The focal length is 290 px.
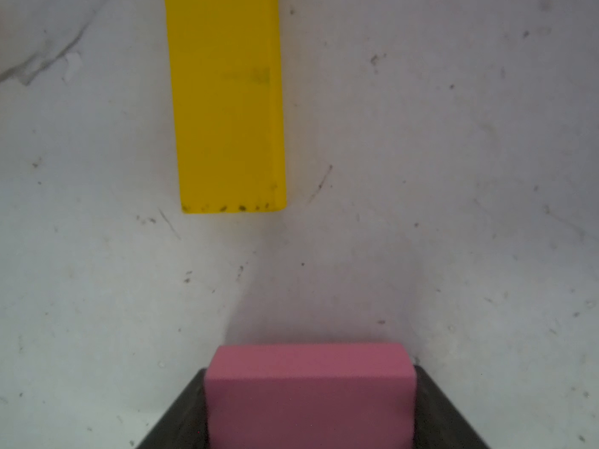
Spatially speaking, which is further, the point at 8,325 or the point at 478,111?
the point at 8,325

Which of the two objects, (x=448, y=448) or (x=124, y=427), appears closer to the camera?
(x=448, y=448)

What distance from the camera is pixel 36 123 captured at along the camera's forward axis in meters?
0.107

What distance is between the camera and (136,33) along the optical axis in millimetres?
98

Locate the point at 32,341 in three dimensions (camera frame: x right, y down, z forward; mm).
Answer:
(-108, 44, 120)

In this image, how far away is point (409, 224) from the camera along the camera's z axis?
94mm

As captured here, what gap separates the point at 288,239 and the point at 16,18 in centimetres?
12.1

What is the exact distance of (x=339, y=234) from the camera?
0.320 feet

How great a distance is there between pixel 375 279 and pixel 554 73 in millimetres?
79

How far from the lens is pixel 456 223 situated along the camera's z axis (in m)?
0.092

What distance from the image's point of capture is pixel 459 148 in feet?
0.290

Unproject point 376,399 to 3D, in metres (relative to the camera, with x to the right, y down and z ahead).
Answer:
(0.022, 0.048, 0.084)

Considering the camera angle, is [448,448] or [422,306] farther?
[422,306]

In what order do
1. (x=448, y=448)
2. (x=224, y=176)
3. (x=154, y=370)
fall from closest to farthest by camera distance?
1. (x=448, y=448)
2. (x=224, y=176)
3. (x=154, y=370)

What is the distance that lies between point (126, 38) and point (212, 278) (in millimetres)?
82

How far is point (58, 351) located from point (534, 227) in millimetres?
180

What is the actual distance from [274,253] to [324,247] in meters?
0.018

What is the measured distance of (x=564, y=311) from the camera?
0.091 m

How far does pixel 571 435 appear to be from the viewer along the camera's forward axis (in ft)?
0.314

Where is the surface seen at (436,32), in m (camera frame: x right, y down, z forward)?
(0.042, -0.054, 0.085)

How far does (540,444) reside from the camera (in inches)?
3.84

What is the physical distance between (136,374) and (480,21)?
0.544 ft

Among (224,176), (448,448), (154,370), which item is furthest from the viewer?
(154,370)
